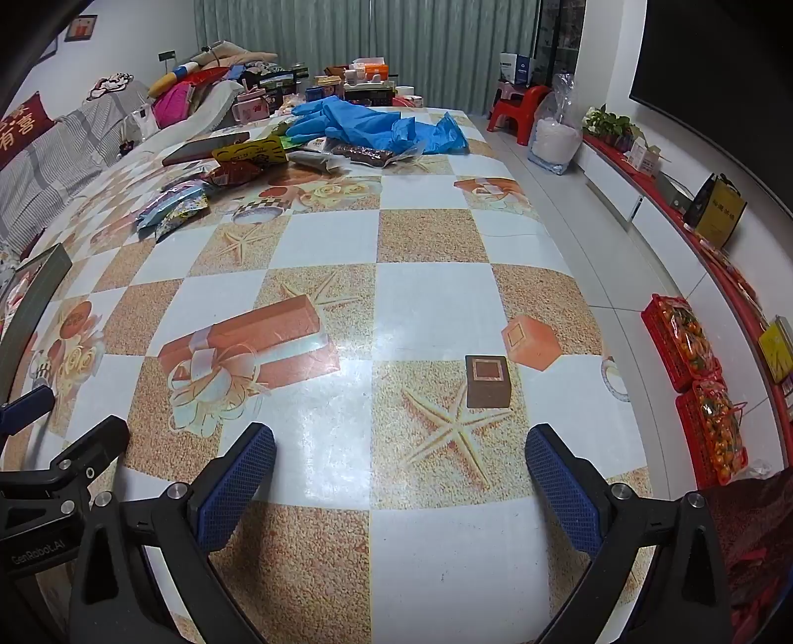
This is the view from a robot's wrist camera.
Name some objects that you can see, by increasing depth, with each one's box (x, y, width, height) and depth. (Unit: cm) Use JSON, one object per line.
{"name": "blue plastic packet", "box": [137, 181, 70, 50], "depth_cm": 20.1}
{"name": "blue plastic packet", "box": [155, 191, 54, 52], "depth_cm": 20.2}
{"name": "blue disposable glove", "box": [323, 101, 76, 49], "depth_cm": 25.3}
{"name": "blue disposable glove", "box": [286, 112, 45, 31], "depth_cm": 27.5}
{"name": "blue disposable glove", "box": [415, 112, 53, 42], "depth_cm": 27.6}
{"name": "blue disposable glove", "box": [292, 95, 47, 21], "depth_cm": 28.9}
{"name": "dark tablet", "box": [162, 131, 88, 35], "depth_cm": 32.6}
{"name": "green potted plant", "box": [583, 104, 55, 49], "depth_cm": 122.4}
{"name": "clear plastic bag", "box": [528, 73, 54, 101], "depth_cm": 138.5}
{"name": "red plastic stool", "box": [487, 86, 64, 60], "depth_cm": 165.3}

